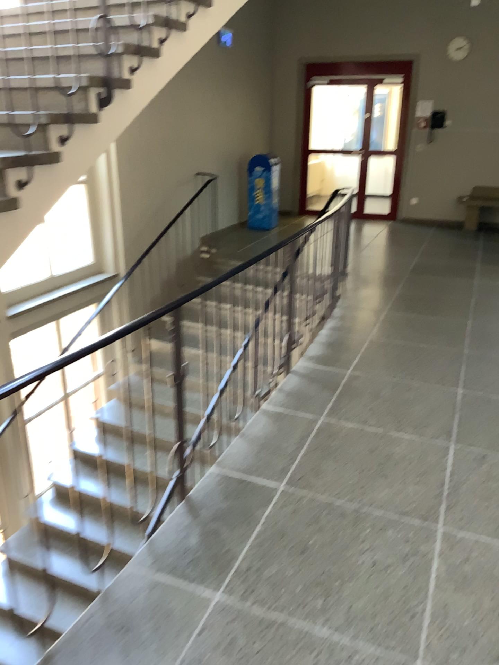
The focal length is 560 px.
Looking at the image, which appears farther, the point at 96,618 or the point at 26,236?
the point at 26,236

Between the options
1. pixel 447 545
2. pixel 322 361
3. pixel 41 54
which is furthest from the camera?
pixel 322 361

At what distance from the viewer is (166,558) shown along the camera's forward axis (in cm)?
214

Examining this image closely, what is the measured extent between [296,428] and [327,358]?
108 cm

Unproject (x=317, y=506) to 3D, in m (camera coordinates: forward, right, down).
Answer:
(2.44, 0.30, 0.80)

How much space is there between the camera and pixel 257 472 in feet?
8.75

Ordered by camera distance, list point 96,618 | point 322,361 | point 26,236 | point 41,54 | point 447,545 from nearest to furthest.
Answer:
1. point 96,618
2. point 447,545
3. point 26,236
4. point 41,54
5. point 322,361

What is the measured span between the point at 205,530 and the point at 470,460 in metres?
1.34

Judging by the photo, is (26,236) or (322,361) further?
(322,361)

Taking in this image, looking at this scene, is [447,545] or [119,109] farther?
[119,109]

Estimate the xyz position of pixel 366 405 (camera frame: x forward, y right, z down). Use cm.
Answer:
(333, 71, 48)

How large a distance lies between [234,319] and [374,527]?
118 cm

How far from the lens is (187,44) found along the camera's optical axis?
3.28 metres

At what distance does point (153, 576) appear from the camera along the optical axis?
2.06 meters

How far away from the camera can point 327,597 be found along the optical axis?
1.96m

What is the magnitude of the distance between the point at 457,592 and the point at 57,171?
7.76ft

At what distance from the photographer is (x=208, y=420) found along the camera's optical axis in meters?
2.59

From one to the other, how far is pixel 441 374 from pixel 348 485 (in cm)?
148

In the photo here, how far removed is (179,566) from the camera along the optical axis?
2111 mm

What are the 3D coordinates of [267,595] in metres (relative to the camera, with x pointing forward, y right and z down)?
(1.98, 0.07, 0.96)

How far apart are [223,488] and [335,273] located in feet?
9.22

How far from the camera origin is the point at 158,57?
319 cm

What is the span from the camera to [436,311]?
194 inches
